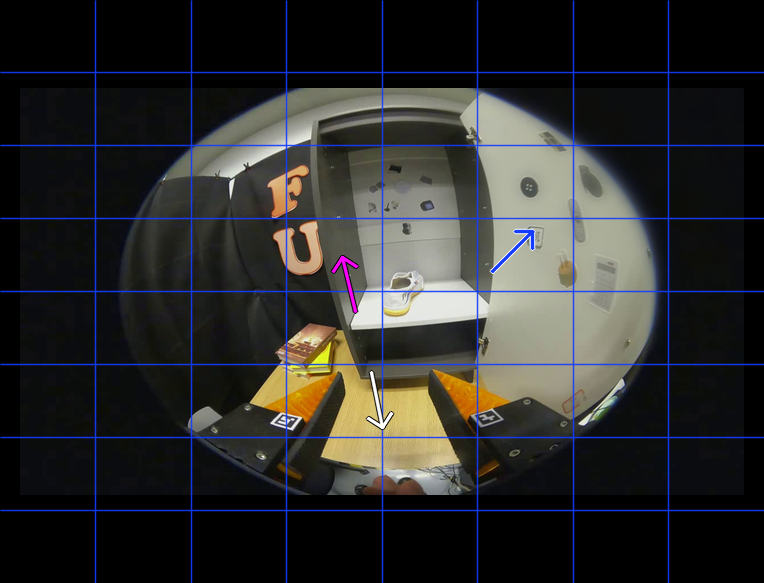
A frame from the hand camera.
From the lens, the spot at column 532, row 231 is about 17.7 centimetres away.
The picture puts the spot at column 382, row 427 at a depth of 39.6 centimetres.
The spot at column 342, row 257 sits 40.3 centimetres from the camera.
